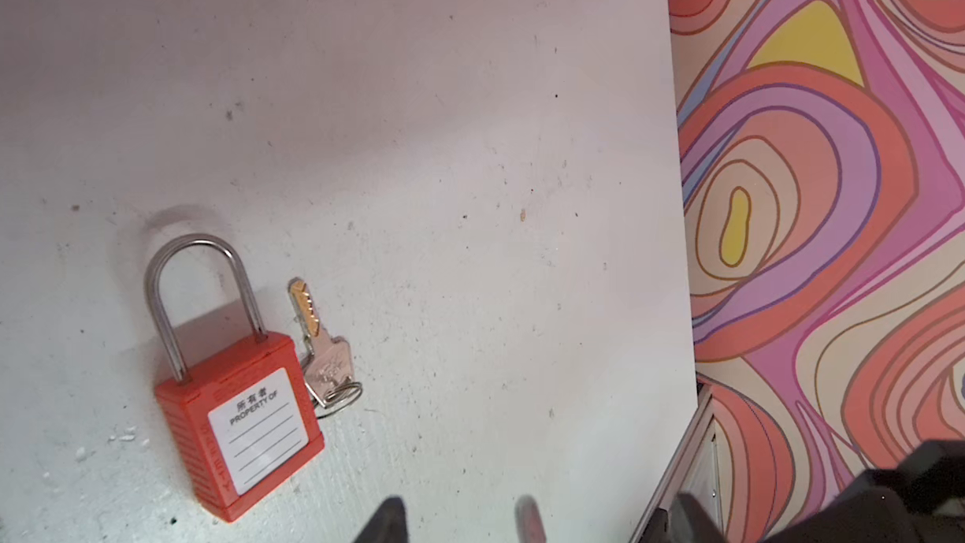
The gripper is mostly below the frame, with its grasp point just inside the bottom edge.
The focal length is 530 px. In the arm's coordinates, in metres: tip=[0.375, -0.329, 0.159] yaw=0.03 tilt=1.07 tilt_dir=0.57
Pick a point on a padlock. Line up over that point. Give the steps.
Padlock: pixel (236, 404)
Going straight down, the gripper lands at: (183, 407)
Gap right in the picture ~ 0.016 m
Gap up in the picture ~ -0.002 m
Picture right, in the arm's axes = (cos(yaw), sin(yaw)) = (cos(0.03), sin(0.03)) = (1.000, 0.030)
Picture up, in the arm's axes = (-sin(yaw), cos(yaw)) = (-0.030, 1.000)
Move = gap right * picture right + gap up * picture up = 0.016 * (1.000, 0.030) + (-0.002) * (-0.030, 1.000) = (0.016, -0.002) m
New position = tip + move = (0.375, -0.329) + (0.016, -0.002) = (0.391, -0.331) m
Length of the move = sqrt(0.016**2 + (-0.002)**2) = 0.016 m
Already lined up (within 0.02 m)? 0.016 < 0.02, so yes
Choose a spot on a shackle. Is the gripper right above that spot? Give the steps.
Shackle: pixel (179, 243)
Going straight down, the gripper lands at: (183, 407)
Gap right in the picture ~ 0.001 m
Gap up in the picture ~ 0.047 m
Picture right, in the arm's axes = (cos(yaw), sin(yaw)) = (cos(0.03), sin(0.03)) = (1.000, 0.030)
Picture up, in the arm's axes = (-sin(yaw), cos(yaw)) = (-0.030, 1.000)
Move = gap right * picture right + gap up * picture up = 0.001 * (1.000, 0.030) + 0.047 * (-0.030, 1.000) = (0.000, 0.047) m
New position = tip + move = (0.375, -0.329) + (0.000, 0.047) = (0.375, -0.282) m
Length of the move = sqrt(0.000**2 + 0.047**2) = 0.047 m
Lined up (within 0.02 m)? 0.047 >= 0.02, so no
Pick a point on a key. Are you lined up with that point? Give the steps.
Key: pixel (331, 365)
Going straight down, the gripper lands at: (183, 407)
Gap right in the picture ~ 0.065 m
Gap up in the picture ~ -0.003 m
Picture right, in the arm's axes = (cos(yaw), sin(yaw)) = (cos(0.03), sin(0.03)) = (1.000, 0.030)
Picture up, in the arm's axes = (-sin(yaw), cos(yaw)) = (-0.030, 1.000)
Move = gap right * picture right + gap up * picture up = 0.065 * (1.000, 0.030) + (-0.003) * (-0.030, 1.000) = (0.065, -0.001) m
New position = tip + move = (0.375, -0.329) + (0.065, -0.001) = (0.440, -0.330) m
Length of the move = sqrt(0.065**2 + (-0.001)**2) = 0.065 m
Lined up (within 0.02 m)? 0.065 >= 0.02, so no
